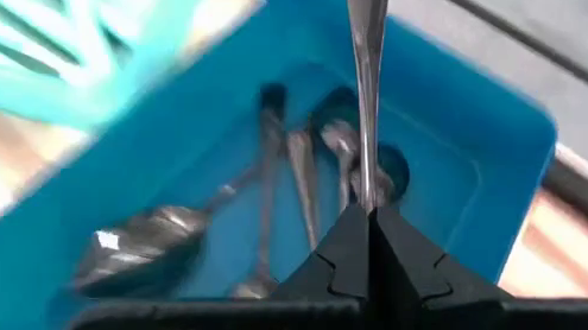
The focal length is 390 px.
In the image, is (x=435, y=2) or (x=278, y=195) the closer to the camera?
(x=278, y=195)

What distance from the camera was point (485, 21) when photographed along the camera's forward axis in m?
1.58

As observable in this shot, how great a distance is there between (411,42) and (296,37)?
0.08 m

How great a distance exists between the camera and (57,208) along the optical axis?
19.3 centimetres

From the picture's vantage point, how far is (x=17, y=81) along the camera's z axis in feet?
0.73

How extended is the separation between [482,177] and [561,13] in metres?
1.92

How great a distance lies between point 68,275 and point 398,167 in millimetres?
203

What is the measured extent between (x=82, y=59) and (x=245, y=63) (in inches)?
4.05

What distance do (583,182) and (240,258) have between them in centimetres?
23.9

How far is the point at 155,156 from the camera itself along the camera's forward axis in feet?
0.76

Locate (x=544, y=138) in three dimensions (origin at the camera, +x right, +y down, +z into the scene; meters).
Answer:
(0.149, -0.016, 0.215)

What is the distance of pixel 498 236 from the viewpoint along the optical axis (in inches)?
7.62

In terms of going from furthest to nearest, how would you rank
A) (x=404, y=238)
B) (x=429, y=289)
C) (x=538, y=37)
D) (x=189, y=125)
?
(x=538, y=37)
(x=189, y=125)
(x=404, y=238)
(x=429, y=289)

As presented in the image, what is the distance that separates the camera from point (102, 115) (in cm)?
24.0

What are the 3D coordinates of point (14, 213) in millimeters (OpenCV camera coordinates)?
(-119, 20, 176)

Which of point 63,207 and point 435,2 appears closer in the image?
point 63,207

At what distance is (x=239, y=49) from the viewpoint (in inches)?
9.48

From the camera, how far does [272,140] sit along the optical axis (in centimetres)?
26.3

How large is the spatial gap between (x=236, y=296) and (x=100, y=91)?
0.474 ft

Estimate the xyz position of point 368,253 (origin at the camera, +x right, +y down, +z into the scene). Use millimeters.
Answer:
(15, 18, 77)

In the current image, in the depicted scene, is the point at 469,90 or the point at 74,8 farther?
the point at 74,8

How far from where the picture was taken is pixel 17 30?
0.881 feet

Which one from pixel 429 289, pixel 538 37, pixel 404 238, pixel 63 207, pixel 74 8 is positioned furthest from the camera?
pixel 538 37
